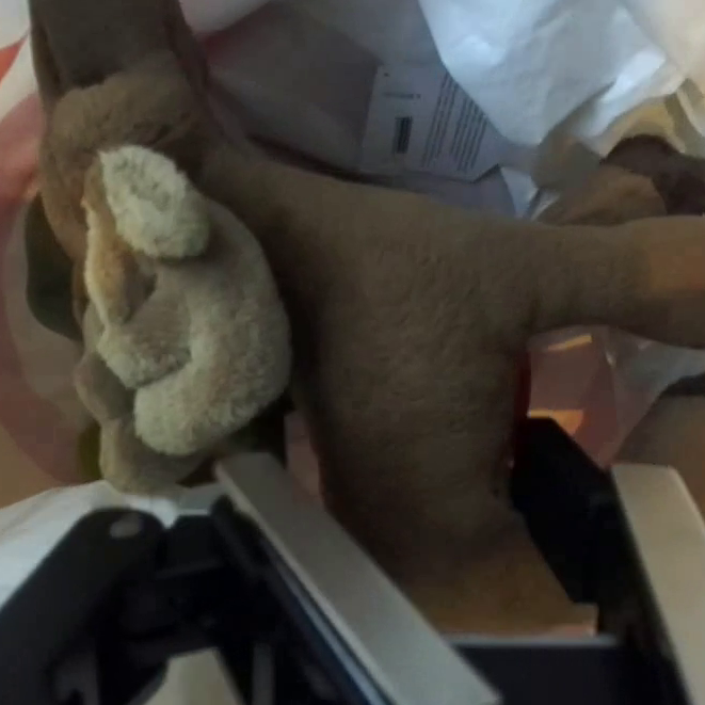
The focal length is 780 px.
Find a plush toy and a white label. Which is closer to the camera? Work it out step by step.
Plush toy: at (421, 284), depth ≈ 13.5 cm
White label: at (431, 134), depth ≈ 23.9 cm
Compare the depths: 13.5 < 23.9
Answer: plush toy
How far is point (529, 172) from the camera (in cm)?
23.4
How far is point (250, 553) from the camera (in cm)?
11.0
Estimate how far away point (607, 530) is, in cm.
12.8
